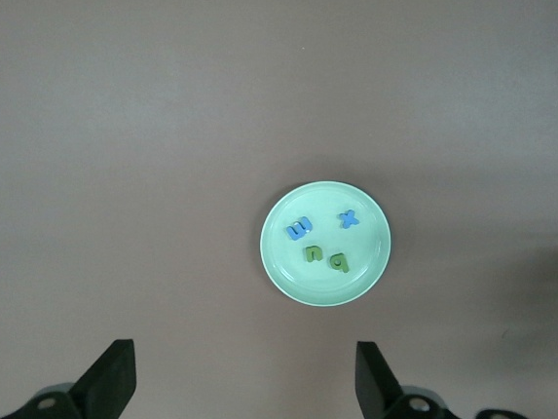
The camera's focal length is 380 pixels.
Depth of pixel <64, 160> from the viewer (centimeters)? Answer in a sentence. The camera is separated from pixel <64, 160> by 57.9 centimeters.
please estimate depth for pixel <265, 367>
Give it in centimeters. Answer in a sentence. Measured from the camera, pixel <265, 367> is 65.0 centimeters away.
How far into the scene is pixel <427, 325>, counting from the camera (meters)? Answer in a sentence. The camera sees pixel <427, 325> at a depth of 0.637 meters.
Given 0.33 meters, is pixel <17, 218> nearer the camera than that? Nope
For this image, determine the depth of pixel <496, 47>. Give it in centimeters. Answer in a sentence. Pixel <496, 47> sits 55.6 centimeters from the camera.
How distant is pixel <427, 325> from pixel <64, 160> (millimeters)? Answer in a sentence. The distance from pixel <64, 160> to pixel <427, 325> is 649 millimeters.
